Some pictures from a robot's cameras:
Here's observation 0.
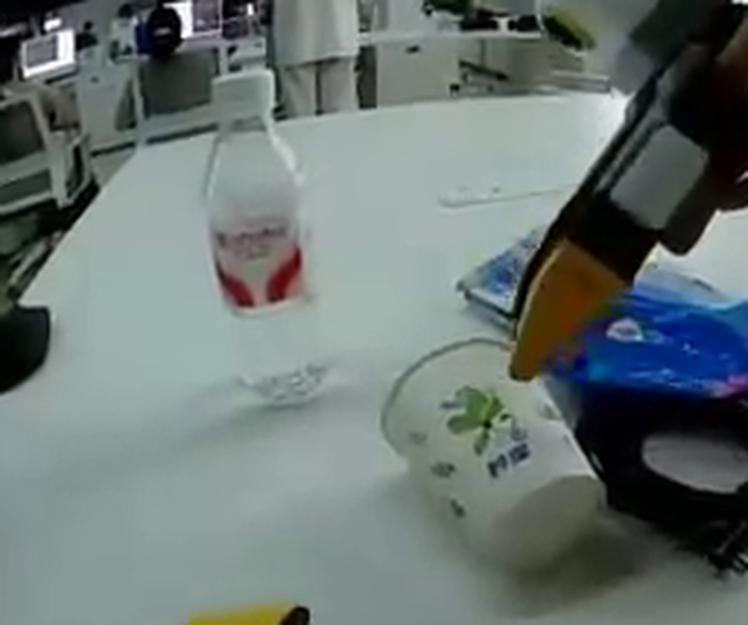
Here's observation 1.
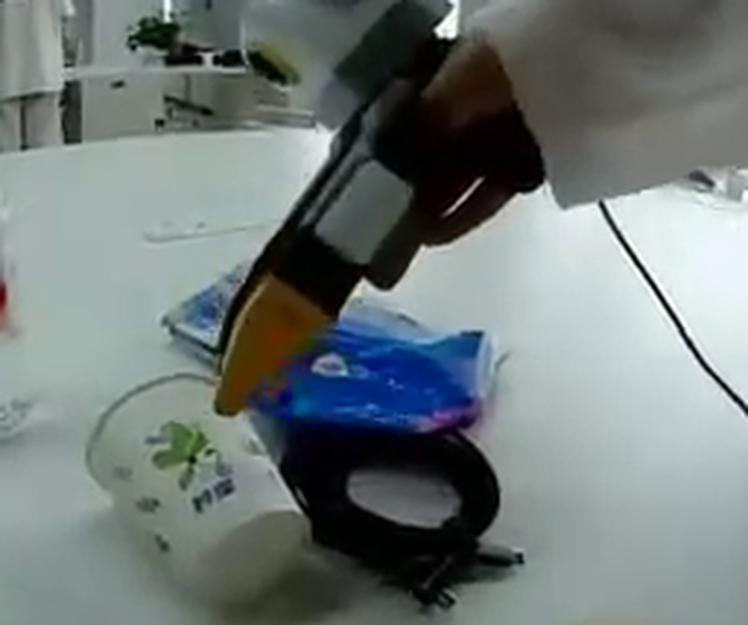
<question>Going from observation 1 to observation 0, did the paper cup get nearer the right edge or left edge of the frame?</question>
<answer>Right edge.</answer>
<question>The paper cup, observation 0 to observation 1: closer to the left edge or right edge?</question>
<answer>Left edge.</answer>
